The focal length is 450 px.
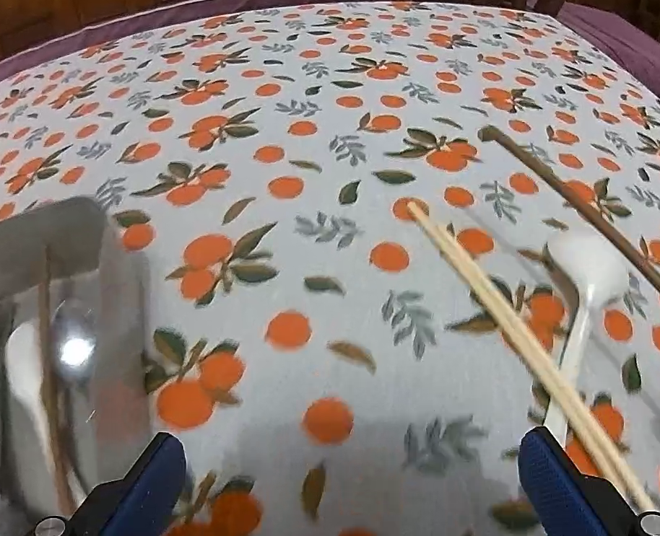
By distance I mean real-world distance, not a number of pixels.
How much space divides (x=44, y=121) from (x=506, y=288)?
0.44 meters

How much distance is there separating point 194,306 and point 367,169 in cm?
14.2

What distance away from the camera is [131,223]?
0.26 m

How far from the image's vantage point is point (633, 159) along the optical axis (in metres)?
0.31

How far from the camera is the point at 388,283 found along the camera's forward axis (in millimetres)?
224

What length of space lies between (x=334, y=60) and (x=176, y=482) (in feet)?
1.29

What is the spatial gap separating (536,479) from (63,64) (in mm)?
636

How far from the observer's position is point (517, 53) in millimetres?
438

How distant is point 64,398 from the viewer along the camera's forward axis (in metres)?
0.17

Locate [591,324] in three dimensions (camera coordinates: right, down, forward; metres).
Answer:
(0.139, 0.027, 0.206)

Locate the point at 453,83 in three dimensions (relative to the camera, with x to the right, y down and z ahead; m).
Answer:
(0.110, -0.172, 0.372)

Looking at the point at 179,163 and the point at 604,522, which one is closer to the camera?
the point at 604,522

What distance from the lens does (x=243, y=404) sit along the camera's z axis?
0.18m

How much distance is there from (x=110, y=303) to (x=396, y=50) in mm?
380

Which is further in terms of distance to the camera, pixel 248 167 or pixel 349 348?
pixel 248 167

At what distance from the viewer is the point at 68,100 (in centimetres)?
38.8

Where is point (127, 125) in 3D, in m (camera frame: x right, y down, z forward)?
(-0.172, -0.124, 0.337)

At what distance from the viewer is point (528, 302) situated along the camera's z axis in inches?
8.48

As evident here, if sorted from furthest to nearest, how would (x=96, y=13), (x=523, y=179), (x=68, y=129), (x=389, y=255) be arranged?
1. (x=96, y=13)
2. (x=68, y=129)
3. (x=523, y=179)
4. (x=389, y=255)

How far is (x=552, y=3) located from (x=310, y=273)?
745 mm

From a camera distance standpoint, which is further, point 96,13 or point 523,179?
point 96,13

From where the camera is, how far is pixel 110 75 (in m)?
0.42

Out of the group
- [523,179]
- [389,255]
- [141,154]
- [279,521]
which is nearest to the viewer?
[279,521]
